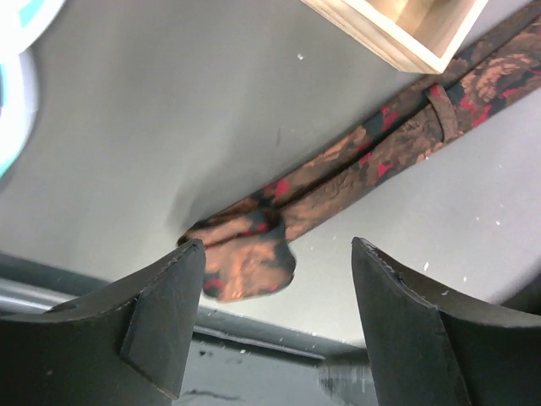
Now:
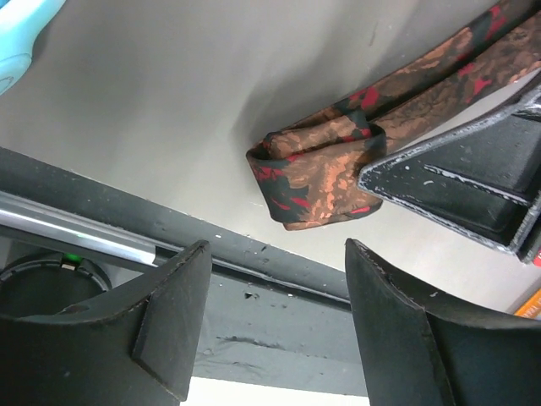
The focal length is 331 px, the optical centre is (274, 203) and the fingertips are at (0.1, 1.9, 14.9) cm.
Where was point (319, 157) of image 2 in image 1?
[225, 249]
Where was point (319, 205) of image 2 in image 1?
[230, 286]
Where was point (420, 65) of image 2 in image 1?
[323, 159]
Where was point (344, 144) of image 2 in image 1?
[244, 237]
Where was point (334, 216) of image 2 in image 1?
[245, 294]
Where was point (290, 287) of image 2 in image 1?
[245, 343]
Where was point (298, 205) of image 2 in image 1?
[212, 287]
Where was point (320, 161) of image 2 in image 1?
[227, 252]
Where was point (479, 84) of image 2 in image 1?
[382, 168]
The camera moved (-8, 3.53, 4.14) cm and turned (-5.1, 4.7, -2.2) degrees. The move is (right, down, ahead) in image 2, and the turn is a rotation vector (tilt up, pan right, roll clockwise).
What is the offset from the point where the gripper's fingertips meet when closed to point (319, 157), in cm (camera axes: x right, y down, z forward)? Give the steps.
Same point in image 1: (225, 249)
Lens distortion: small
With the camera's turn undone = (225, 249) rotated by (5.1, -4.7, 2.2) degrees = (196, 217)
Disparity in x = 196 - 319 = -123 px
Pixels from centre = 196 - 274 = -78 px
Depth = (focal length · move right - pixels from centre · move ahead) / disparity = (331 · (-8) - (-78) · 4.14) / (-123) = (-2648 - (-322.92)) / (-123) = -2325.08 / (-123) = 18.9 cm
Right of the camera = (x - centre x) · depth / focal length = (319 - 274) · 18.9 / 331 = 2.6 cm
Down from the camera = (y - centre y) · depth / focal length = (157 - 203) · 18.9 / 331 = -2.6 cm
From the fingertips = (right, down, depth) - fingertips = (2.6, -2.6, 18.9) - (0.1, 1.9, 14.9) = (2.5, -4.5, 4.0) cm
Is that point where the fingertips would close? no
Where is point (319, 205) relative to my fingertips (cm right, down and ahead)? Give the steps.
Same point in image 1: (230, 286)
Lens distortion: small
With the camera's turn undone = (230, 286) rotated by (5.1, -4.7, 2.2) degrees = (200, 254)
Disparity in x = 200 - 319 = -119 px
Pixels from centre = 200 - 274 = -74 px
Depth = (focal length · move right - pixels from centre · move ahead) / disparity = (331 · (-8) - (-74) · 4.14) / (-119) = (-2648 - (-306.36)) / (-119) = -2341.64 / (-119) = 19.7 cm
Right of the camera = (x - centre x) · depth / focal length = (319 - 274) · 19.7 / 331 = 2.7 cm
Down from the camera = (y - centre y) · depth / focal length = (205 - 203) · 19.7 / 331 = 0.1 cm
From the fingertips = (right, down, depth) - fingertips = (2.7, 0.1, 19.7) - (0.1, 1.9, 14.9) = (2.6, -1.8, 4.8) cm
Is that point where the fingertips would close? no
